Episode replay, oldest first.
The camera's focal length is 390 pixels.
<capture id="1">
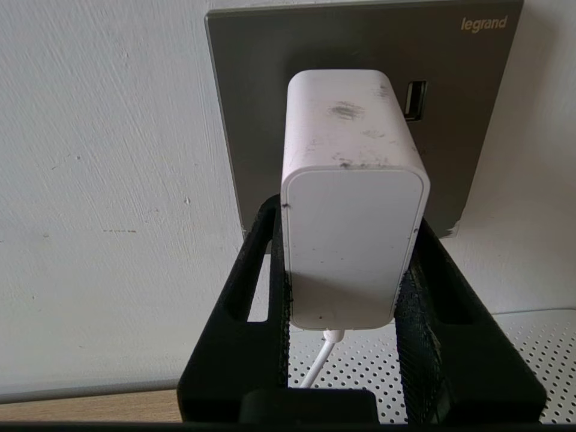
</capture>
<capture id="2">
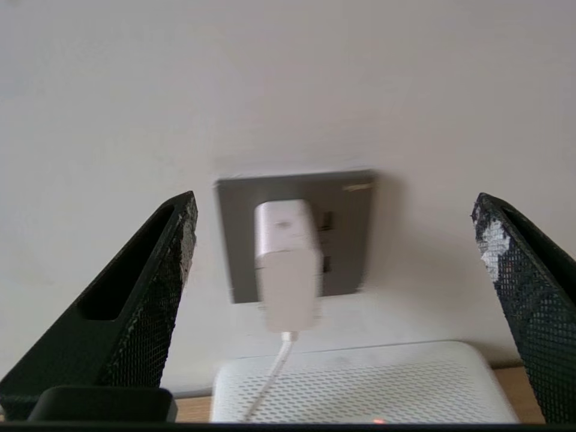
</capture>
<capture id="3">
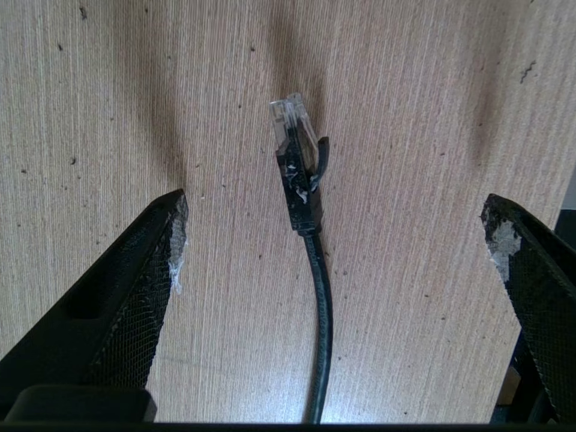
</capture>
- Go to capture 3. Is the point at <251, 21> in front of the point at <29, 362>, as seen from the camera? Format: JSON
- {"answer": false}
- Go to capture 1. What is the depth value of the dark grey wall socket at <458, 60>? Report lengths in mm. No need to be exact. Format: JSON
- {"answer_mm": 117}
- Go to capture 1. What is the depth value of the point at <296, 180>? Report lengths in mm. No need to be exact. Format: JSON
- {"answer_mm": 81}
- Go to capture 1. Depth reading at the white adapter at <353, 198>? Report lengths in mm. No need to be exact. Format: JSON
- {"answer_mm": 83}
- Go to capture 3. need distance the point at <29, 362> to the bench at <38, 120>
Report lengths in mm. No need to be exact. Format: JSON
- {"answer_mm": 91}
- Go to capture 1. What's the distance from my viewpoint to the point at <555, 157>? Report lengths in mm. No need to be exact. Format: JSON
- {"answer_mm": 148}
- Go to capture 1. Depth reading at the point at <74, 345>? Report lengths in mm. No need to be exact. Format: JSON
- {"answer_mm": 225}
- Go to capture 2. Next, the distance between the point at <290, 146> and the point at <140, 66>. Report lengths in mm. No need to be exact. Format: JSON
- {"answer_mm": 80}
